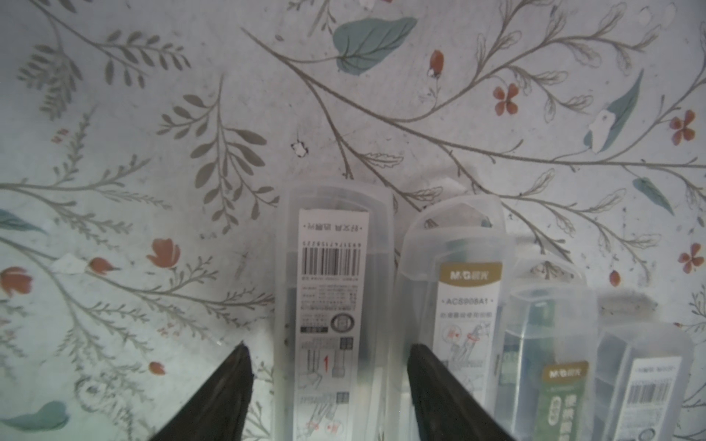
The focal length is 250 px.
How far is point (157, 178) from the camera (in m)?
0.095
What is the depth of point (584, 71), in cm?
10.1
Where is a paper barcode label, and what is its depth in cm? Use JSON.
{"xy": [332, 248], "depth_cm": 9.2}
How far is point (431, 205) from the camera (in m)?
0.105
